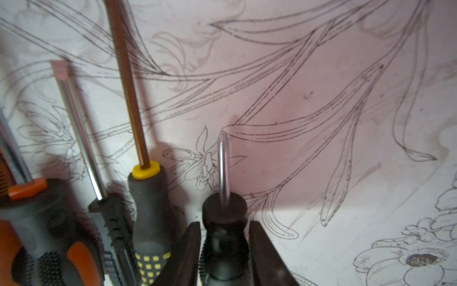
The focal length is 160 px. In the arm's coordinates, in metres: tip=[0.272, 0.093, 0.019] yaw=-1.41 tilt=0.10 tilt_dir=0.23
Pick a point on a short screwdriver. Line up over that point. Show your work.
Short screwdriver: at (224, 207)
Spot straight below the gripper: (225, 232)
Offset right in the picture ≈ 0.000 m
Offset up in the picture ≈ 0.017 m
Picture right, in the arm's axes = (cos(yaw), sin(yaw)) = (cos(-1.41), sin(-1.41)) = (0.160, -0.987)
Picture up, in the arm's axes = (-sin(yaw), cos(yaw)) = (0.987, 0.160)
Move = offset right × picture right + offset up × picture up = 0.000 × (0.160, -0.987) + 0.017 × (0.987, 0.160) = (0.017, 0.003) m
Goal = tip + move = (0.272, 0.093) + (0.017, 0.003) = (0.289, 0.096) m
Distance to move = √(0.017² + 0.003²) = 0.017 m
Lined up before the move (within 0.02 m)? 0.017 < 0.02, so yes
